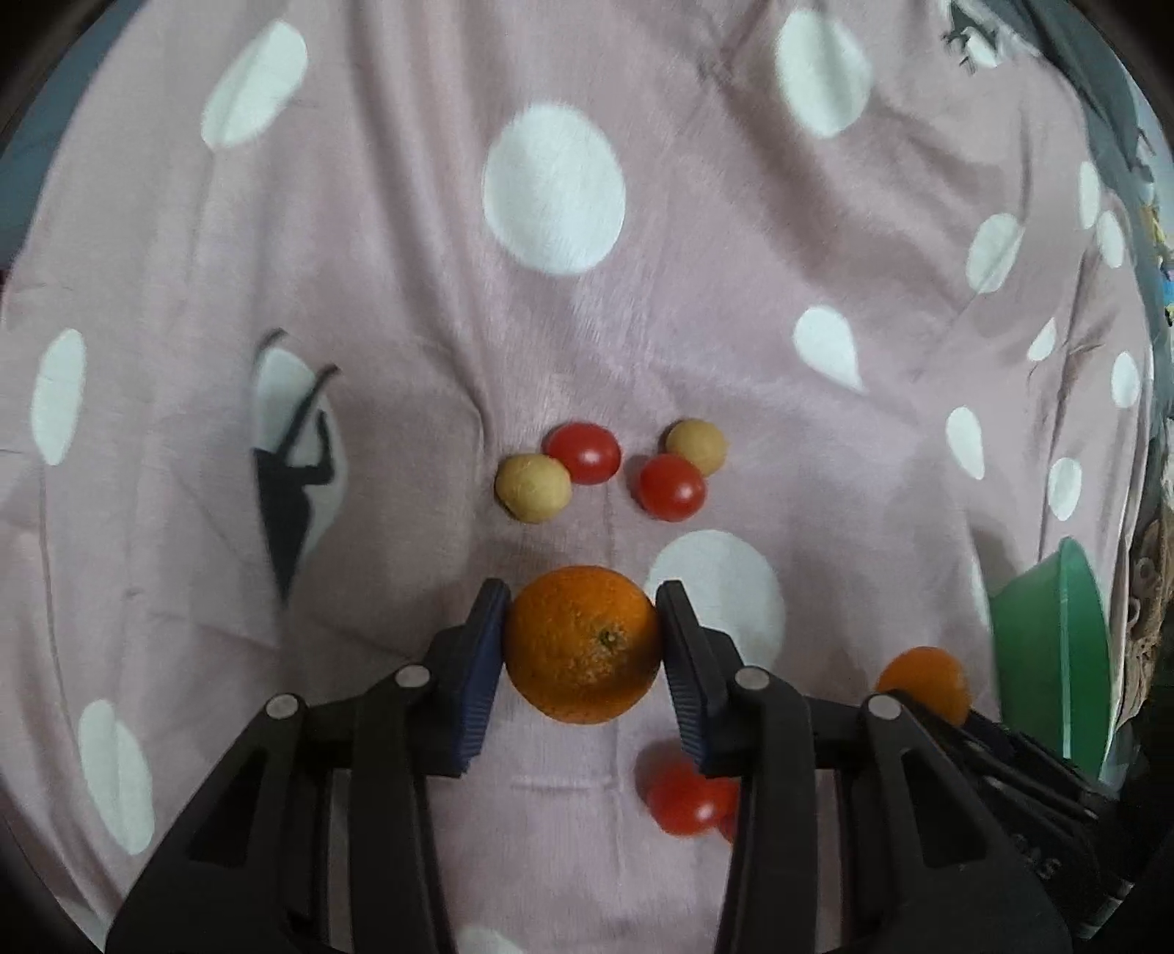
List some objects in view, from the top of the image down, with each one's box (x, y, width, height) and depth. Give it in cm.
1. yellow round fruit: [666, 419, 62, 59], 19.0 cm
2. red cherry tomato: [544, 421, 77, 64], 17.4 cm
3. red cherry tomato: [638, 454, 69, 68], 17.6 cm
4. yellow round fruit: [495, 454, 77, 70], 15.8 cm
5. red cherry tomato: [646, 756, 92, 81], 11.7 cm

